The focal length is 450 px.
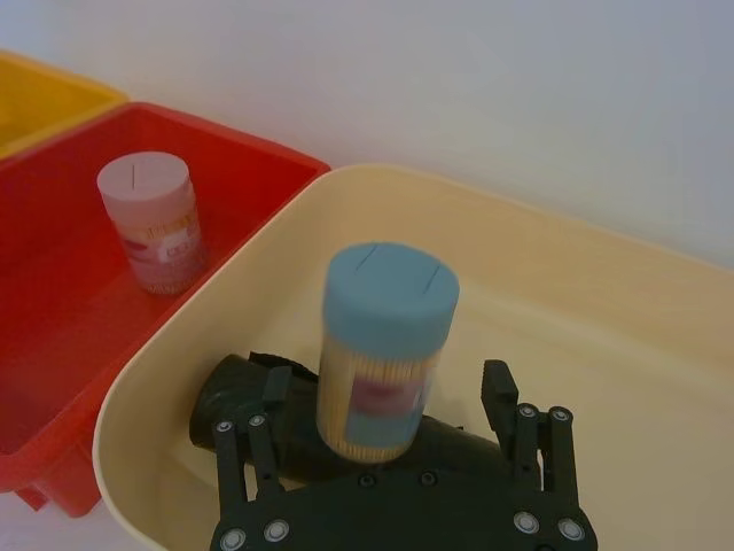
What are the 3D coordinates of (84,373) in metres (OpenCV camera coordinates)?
(-0.161, 0.056, 0.253)

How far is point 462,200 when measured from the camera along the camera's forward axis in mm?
288

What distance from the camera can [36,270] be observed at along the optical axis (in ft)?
0.965

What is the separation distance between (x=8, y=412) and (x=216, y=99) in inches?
11.53

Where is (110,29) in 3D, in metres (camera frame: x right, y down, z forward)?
(-0.237, -0.225, 0.408)

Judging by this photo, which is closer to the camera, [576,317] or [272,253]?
[272,253]

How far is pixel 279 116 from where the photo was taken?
39.1 cm

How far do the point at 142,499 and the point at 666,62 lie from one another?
0.326 m

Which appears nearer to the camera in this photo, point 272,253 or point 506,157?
point 272,253

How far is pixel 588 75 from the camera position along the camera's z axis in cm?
26.5

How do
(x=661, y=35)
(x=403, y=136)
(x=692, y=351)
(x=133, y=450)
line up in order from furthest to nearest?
(x=403, y=136) > (x=692, y=351) > (x=661, y=35) > (x=133, y=450)

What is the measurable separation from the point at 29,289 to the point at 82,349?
0.209 ft

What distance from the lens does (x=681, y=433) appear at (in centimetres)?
26.5

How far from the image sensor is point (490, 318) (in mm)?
307

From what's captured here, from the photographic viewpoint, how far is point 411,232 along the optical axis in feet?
1.042

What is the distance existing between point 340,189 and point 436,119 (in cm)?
9.7

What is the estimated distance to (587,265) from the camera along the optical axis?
11.12 inches

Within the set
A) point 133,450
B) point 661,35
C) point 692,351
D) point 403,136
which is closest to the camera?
point 133,450

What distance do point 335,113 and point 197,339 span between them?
23.3 cm

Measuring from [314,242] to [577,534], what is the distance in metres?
0.225

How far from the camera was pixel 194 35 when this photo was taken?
1.236ft

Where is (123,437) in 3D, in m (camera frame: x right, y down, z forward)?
(-0.092, 0.061, 0.167)

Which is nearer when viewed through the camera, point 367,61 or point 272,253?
point 272,253
